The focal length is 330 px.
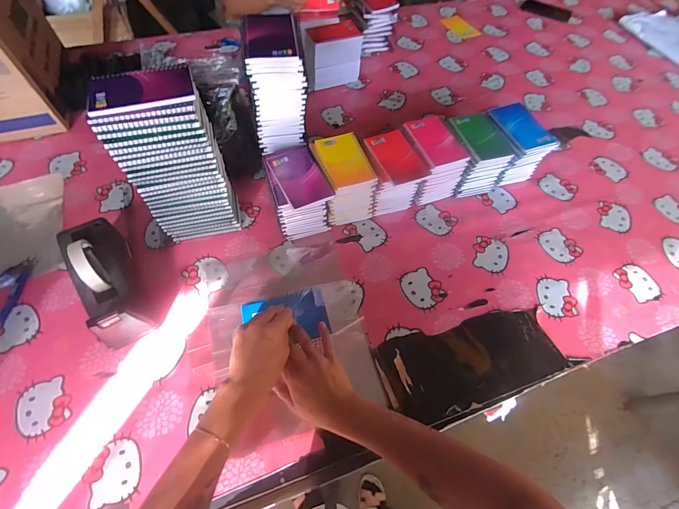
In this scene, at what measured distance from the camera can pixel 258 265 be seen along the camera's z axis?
25.11 inches

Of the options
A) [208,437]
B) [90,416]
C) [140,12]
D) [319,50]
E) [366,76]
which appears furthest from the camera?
[140,12]

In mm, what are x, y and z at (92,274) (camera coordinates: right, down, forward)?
(-383, 32, 513)

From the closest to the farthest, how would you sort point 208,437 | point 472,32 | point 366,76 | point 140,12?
point 208,437
point 366,76
point 472,32
point 140,12

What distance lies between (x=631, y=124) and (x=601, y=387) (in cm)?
112.3

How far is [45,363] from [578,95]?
1.421m

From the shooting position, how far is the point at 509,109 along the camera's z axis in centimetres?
73.1

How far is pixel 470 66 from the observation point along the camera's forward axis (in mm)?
1028

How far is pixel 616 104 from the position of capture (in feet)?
3.188

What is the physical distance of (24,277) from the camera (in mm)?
608

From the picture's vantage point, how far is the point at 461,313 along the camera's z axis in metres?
0.615

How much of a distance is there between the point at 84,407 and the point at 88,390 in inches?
0.96

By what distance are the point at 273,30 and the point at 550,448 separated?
1.728m

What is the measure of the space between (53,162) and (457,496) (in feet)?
3.279

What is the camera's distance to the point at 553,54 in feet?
3.573

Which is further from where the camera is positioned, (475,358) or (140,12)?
(140,12)

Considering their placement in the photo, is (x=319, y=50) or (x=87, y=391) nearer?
(x=87, y=391)

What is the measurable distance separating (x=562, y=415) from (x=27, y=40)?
2130mm

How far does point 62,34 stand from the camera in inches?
75.32

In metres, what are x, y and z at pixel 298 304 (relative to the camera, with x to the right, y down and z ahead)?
(-0.066, 0.081, 0.536)

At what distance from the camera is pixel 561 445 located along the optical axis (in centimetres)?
139.0

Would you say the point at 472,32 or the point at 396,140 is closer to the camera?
the point at 396,140

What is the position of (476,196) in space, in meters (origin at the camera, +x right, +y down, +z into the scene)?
(0.313, -0.134, 0.759)
